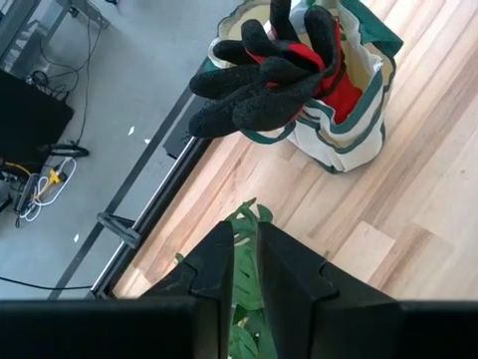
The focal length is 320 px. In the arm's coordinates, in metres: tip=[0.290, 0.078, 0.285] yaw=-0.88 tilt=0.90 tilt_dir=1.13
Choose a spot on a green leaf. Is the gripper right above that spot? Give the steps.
Green leaf: pixel (246, 213)
Spot straight below the gripper: (356, 302)
Offset right in the image ≈ -0.087 m
Offset up in the image ≈ 0.088 m
Image right, in the arm's axes = (cos(yaw), sin(yaw)) = (cos(-0.88), sin(-0.88)) = (0.637, -0.771)
Image up, in the arm's axes = (-sin(yaw), cos(yaw)) = (0.771, 0.637)
Move = offset right × image right + offset up × image up = -0.087 × (0.637, -0.771) + 0.088 × (0.771, 0.637) = (0.012, 0.123) m
Goal = tip + move = (0.290, 0.078) + (0.012, 0.123) = (0.302, 0.201) m
Length of the move = √(0.012² + 0.123²) = 0.124 m
Lined up (within 0.02 m)? 0.124 ≥ 0.02, so no
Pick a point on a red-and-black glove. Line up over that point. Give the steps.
Red-and-black glove: pixel (264, 69)
Spot straight below the gripper: (356, 302)
Offset right in the image ≈ -0.020 m
Offset up in the image ≈ 0.171 m
Image right, in the arm's axes = (cos(yaw), sin(yaw)) = (cos(-0.88), sin(-0.88)) = (0.637, -0.771)
Image up, in the arm's axes = (-sin(yaw), cos(yaw)) = (0.771, 0.637)
Move = offset right × image right + offset up × image up = -0.020 × (0.637, -0.771) + 0.171 × (0.771, 0.637) = (0.119, 0.124) m
Goal = tip + move = (0.290, 0.078) + (0.119, 0.124) = (0.409, 0.202) m
Length of the move = √(0.119² + 0.124²) = 0.172 m
Lined up to begin with (within 0.02 m)? 0.172 ≥ 0.02, so no
